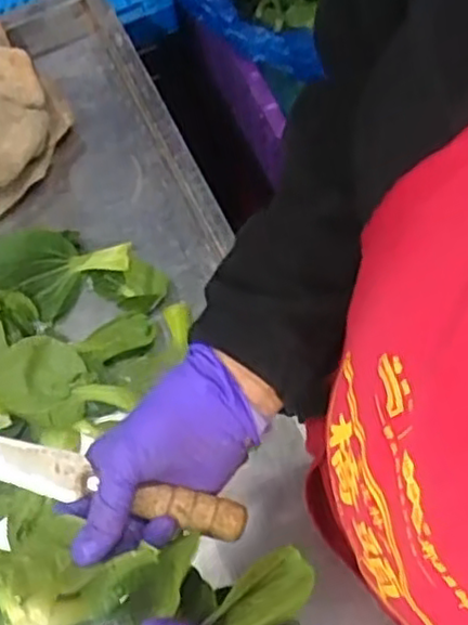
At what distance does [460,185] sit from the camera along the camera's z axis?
26.0 centimetres

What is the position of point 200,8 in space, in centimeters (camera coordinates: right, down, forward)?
(-2.7, -28.7, 80.0)

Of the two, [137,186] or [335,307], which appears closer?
[335,307]

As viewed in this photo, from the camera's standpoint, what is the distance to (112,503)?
1.303ft

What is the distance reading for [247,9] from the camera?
107.6cm

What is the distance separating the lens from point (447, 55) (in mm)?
264

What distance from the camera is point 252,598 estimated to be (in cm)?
38.9

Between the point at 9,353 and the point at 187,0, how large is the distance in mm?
415

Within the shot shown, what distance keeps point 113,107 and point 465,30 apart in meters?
0.560

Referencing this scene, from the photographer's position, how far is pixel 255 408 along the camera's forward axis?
413mm

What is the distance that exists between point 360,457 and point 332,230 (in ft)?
0.411

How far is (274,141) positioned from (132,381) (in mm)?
304

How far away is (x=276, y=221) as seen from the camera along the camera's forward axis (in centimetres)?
42.5

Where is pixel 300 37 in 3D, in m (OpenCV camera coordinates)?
(0.070, -0.260, 0.785)

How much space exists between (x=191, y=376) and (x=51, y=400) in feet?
0.818

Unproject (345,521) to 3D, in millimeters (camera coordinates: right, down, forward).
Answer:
(66, 124, 409)

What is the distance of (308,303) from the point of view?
413mm

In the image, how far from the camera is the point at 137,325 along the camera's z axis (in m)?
0.672

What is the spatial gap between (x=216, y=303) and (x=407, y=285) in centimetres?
16.2
